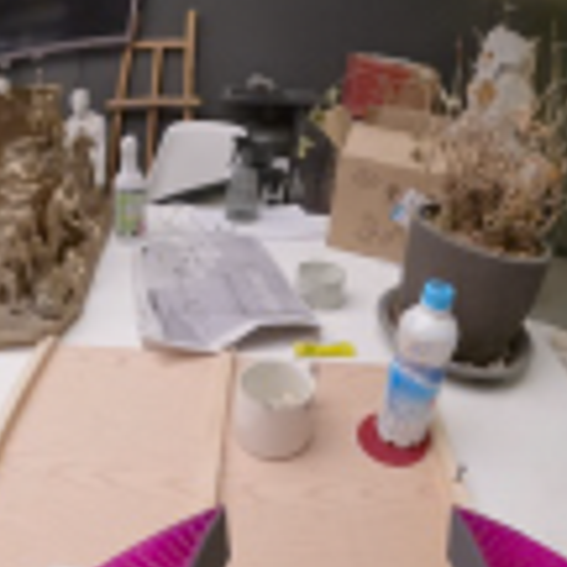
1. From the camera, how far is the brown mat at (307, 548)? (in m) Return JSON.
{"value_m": 0.389}
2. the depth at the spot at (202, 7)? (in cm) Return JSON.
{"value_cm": 215.8}
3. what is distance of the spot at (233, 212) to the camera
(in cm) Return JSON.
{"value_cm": 108.8}
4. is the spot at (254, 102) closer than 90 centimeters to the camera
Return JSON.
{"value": false}
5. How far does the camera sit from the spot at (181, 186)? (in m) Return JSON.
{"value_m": 1.933}
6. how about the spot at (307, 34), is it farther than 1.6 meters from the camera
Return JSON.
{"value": true}
